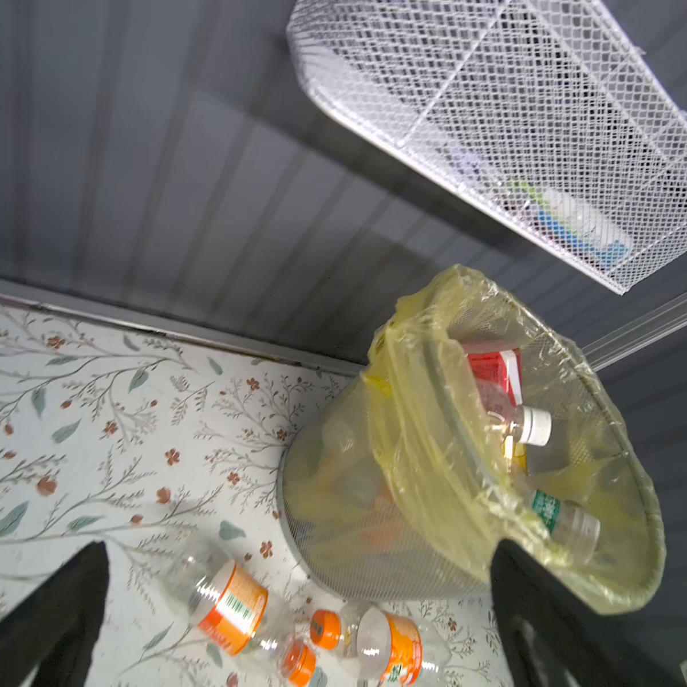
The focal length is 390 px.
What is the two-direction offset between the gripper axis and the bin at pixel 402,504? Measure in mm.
The gripper should go 77 millimeters right and 132 millimeters down.

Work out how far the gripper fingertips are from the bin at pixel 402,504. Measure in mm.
Looks like 206 millimeters.

